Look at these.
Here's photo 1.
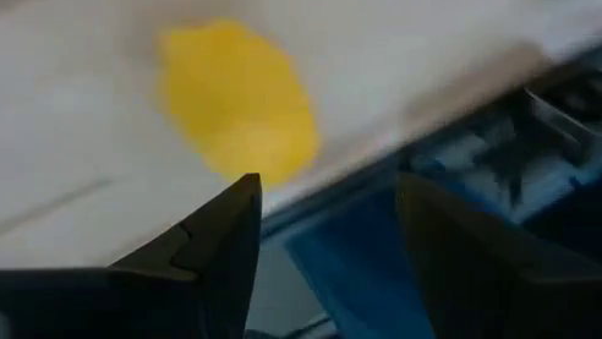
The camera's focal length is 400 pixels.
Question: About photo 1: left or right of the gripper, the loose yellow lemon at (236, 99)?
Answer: Left

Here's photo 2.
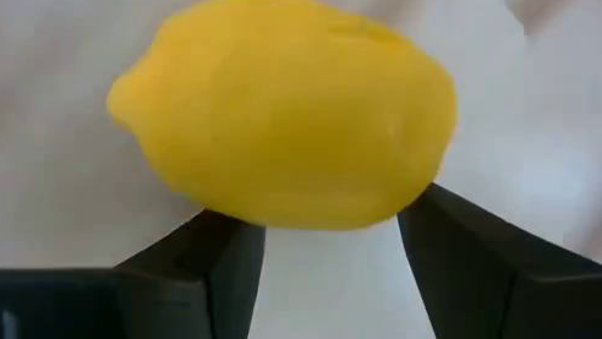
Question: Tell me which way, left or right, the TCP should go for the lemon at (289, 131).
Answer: Left

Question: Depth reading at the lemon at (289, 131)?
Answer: Roughly 78 millimetres

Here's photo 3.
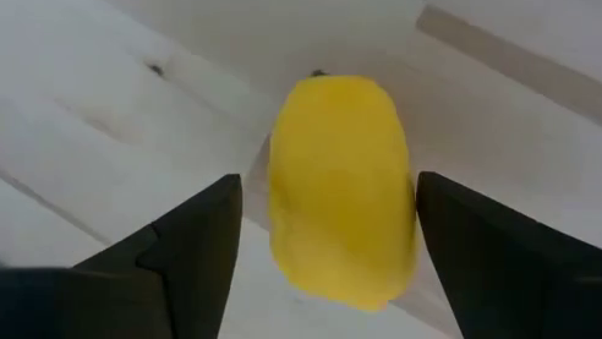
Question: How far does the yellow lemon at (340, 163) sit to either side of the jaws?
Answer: 3 millimetres to the right

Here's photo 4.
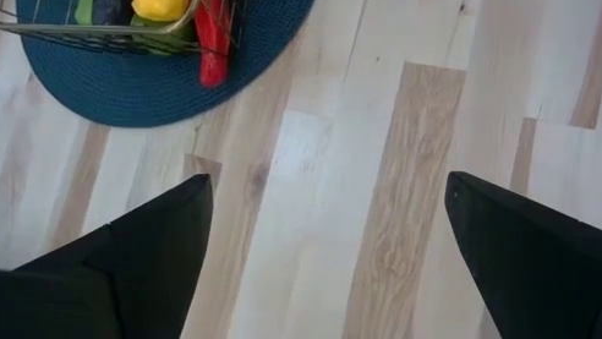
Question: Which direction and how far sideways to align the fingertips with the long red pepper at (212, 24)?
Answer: 77 millimetres to the left

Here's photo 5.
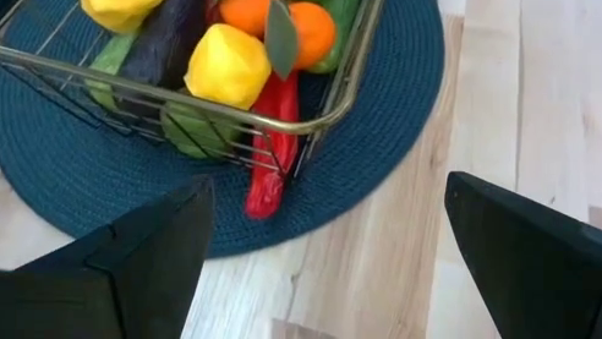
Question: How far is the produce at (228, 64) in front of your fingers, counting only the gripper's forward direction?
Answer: Roughly 128 millimetres

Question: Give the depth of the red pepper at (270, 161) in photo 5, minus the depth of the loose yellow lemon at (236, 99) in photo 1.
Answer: 122 millimetres

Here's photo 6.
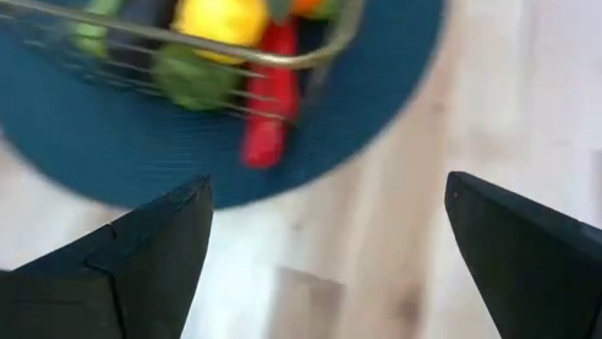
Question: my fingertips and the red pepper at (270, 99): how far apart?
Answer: Roughly 134 millimetres

